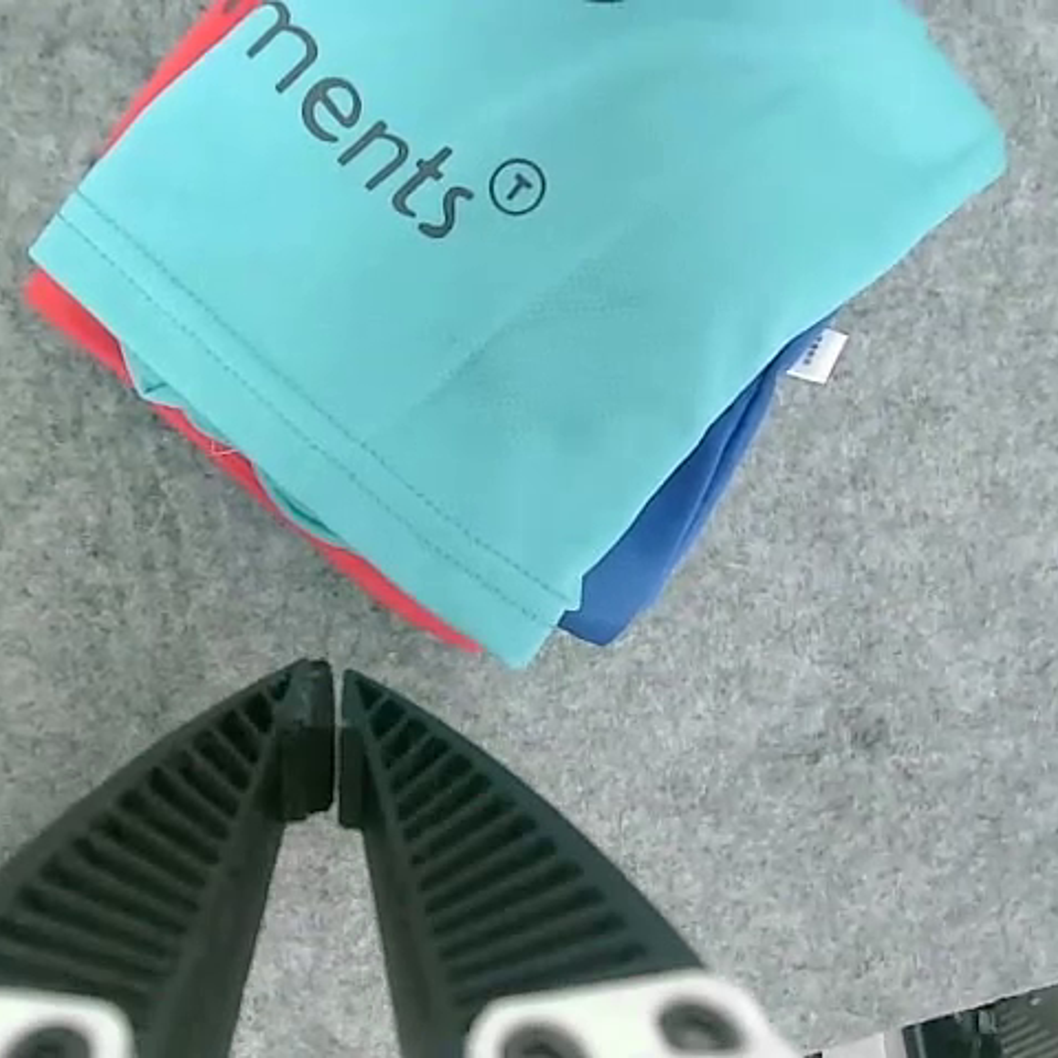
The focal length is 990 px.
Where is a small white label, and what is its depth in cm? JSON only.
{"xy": [814, 369], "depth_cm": 25.4}
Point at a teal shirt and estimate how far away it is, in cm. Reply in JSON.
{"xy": [461, 258], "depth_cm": 20.7}
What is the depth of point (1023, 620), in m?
0.318
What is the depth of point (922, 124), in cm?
20.0
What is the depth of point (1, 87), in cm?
24.4
